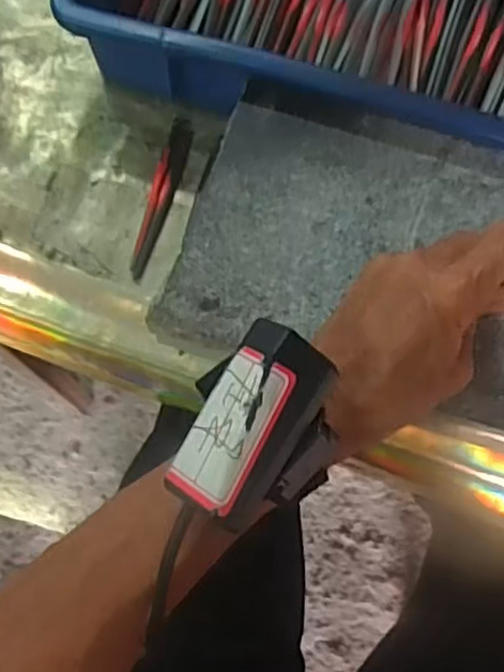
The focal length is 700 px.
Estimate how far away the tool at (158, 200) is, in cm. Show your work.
Opposite edges: (189, 121), (132, 279)
Actual span parallel to the image plane ≈ 10.4 cm
Span in pixels = √((189 − 132)² + (279 − 121)²) = 168 px
Distance from the camera = focal length × actual span ÷ span in pixels = 700 × 10.4 ÷ 168 = 43.3 cm
